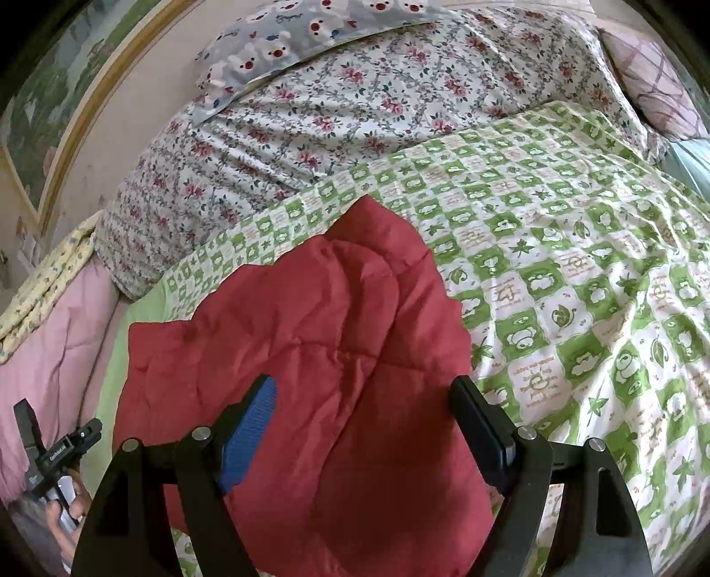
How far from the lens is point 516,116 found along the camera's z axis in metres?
0.403

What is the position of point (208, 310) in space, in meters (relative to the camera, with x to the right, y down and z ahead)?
(-0.170, 0.008, 0.273)

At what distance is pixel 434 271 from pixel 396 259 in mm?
30

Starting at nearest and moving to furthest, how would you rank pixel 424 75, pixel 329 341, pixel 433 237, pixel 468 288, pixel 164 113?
1. pixel 329 341
2. pixel 468 288
3. pixel 433 237
4. pixel 424 75
5. pixel 164 113

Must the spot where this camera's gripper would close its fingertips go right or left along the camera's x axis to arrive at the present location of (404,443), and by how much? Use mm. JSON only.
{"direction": "right", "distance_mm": 20}

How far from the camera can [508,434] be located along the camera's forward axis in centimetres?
6.8

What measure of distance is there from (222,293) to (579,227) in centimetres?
40.3

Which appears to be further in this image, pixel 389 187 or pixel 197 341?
pixel 389 187

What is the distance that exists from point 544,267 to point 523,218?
0.277 feet

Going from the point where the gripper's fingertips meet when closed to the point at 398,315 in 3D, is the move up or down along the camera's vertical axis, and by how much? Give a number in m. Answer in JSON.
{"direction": "up", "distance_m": 0.029}

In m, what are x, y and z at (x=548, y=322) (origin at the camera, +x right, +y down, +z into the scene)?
(0.151, 0.014, 0.181)

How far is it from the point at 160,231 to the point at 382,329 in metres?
0.711

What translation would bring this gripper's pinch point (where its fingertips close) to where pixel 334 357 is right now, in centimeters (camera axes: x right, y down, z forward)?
(-1.7, -0.2, 4.2)

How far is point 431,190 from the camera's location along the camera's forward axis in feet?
1.315

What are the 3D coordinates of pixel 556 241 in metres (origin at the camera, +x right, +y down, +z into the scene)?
(0.203, -0.064, 0.224)

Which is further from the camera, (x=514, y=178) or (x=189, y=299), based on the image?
(x=189, y=299)

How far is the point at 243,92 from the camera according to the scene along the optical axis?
409 mm

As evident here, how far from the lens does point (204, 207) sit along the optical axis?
54.0 centimetres

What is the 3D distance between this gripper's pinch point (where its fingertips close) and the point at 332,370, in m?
0.042

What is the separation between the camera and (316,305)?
7.82 inches

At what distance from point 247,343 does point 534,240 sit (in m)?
0.292

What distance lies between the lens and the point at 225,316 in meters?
0.249

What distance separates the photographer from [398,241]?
0.213 meters

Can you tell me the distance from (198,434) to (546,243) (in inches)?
12.18

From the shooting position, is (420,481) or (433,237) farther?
(433,237)

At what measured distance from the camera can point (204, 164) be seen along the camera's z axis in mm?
478

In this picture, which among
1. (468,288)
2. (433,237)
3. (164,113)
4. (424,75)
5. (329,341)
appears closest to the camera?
(329,341)
